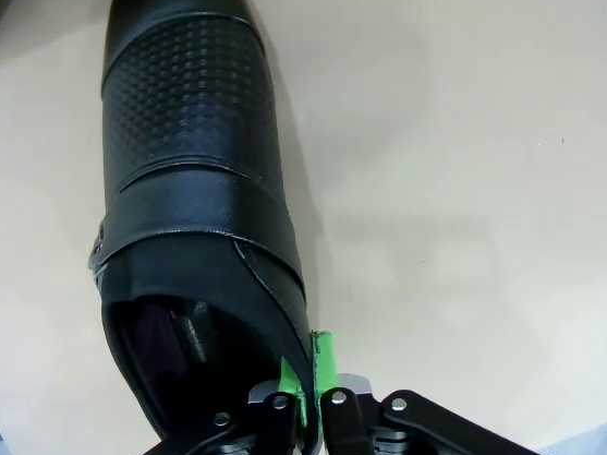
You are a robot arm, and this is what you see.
Is it the case that pixel [465, 212] lies farther from the camera than pixel [9, 399]? Write 1 for yes and 0 for no. -> 0
Could you tell me how far apart pixel [39, 175] and pixel [9, 399] really are? -> 224 mm
How much greater is the camera distance to pixel [79, 339] than to pixel [226, 297]? -> 131 mm
How far away from the viewer does pixel [39, 175] sit? -> 215 mm
How far from the camera would you say pixel [206, 148] is? -> 126 mm
So how far away from us is pixel [149, 32] in this picture? -> 143 mm
